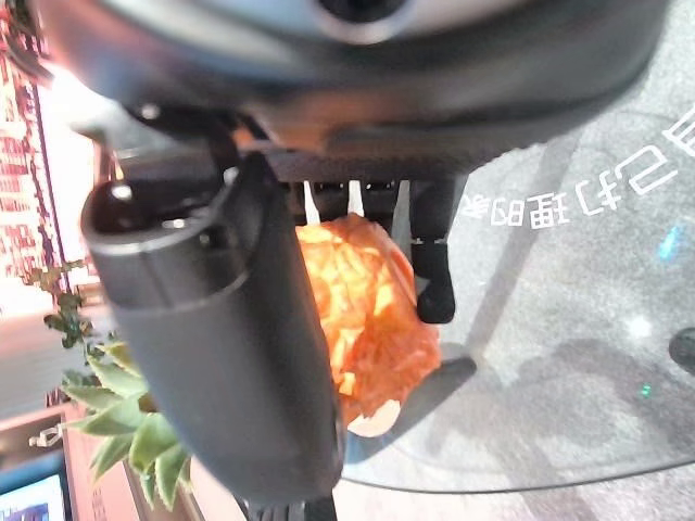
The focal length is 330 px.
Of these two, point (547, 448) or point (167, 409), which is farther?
point (547, 448)

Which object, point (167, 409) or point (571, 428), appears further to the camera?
point (571, 428)

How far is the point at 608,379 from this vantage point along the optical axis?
49.8cm

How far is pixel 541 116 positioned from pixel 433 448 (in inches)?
34.40

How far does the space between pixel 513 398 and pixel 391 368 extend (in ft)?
1.977

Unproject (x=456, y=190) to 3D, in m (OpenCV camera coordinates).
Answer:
(0.045, -0.033, 0.132)

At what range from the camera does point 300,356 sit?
0.210ft

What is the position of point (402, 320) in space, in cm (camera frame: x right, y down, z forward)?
(2.2, 1.9, 12.8)

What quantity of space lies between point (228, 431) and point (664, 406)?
2.073ft

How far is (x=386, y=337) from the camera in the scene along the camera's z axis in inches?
4.96

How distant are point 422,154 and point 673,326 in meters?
0.580

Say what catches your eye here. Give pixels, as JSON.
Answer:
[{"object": "pineapple", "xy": [368, 294]}]

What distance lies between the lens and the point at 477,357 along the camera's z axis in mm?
654

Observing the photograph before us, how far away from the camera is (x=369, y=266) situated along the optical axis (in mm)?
130

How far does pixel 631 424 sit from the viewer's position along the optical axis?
483 millimetres

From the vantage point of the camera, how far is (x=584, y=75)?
4.5 cm

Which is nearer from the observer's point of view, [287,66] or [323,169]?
[287,66]

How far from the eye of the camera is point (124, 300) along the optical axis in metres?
0.049
